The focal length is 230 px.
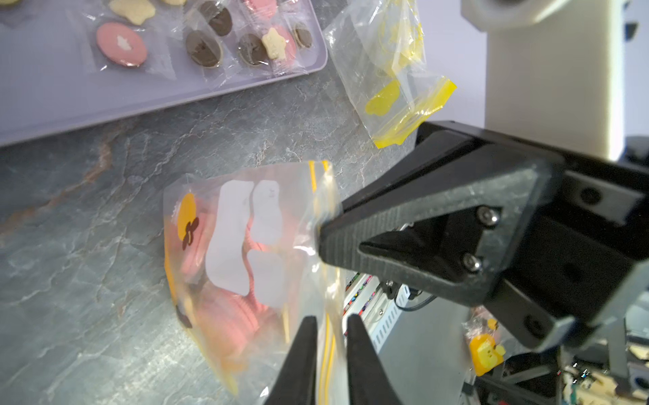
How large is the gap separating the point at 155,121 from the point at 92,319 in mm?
156

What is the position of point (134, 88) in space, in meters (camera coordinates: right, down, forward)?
(-0.165, -0.089, 0.195)

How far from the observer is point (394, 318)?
1.431ft

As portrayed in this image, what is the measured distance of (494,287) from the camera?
89mm

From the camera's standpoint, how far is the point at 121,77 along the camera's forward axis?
19.0 cm

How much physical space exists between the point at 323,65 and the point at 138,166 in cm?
26.1

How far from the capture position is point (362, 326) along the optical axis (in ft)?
0.28

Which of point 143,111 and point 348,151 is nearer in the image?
point 143,111

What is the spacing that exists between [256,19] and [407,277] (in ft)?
0.97

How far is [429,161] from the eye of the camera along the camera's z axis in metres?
0.10

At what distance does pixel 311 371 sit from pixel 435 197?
0.06m

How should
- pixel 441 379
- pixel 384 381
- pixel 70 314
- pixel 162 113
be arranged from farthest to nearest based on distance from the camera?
pixel 441 379, pixel 162 113, pixel 70 314, pixel 384 381

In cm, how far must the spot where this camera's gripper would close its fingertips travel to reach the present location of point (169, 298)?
18.2

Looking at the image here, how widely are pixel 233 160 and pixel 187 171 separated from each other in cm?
4.6

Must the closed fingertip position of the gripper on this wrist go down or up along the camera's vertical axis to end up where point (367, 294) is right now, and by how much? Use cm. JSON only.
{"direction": "down", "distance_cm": 10.1}

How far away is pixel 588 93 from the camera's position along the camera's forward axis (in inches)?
2.76

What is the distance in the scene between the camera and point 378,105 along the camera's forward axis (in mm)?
385

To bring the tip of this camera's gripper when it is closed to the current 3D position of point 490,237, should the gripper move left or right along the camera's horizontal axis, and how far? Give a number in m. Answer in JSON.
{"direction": "right", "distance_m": 0.057}

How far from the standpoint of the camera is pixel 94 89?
0.18 meters

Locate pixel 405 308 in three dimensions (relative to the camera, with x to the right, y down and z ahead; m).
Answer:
(0.153, 0.201, 0.450)

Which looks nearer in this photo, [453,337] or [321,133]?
[321,133]

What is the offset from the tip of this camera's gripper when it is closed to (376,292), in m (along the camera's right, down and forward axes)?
(0.086, 0.103, 0.310)

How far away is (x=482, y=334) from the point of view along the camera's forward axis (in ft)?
2.13

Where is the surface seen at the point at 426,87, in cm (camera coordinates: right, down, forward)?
(14.9, -15.8, 34.4)

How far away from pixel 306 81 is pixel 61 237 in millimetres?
296

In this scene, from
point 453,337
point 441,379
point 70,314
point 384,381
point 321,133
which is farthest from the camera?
point 453,337
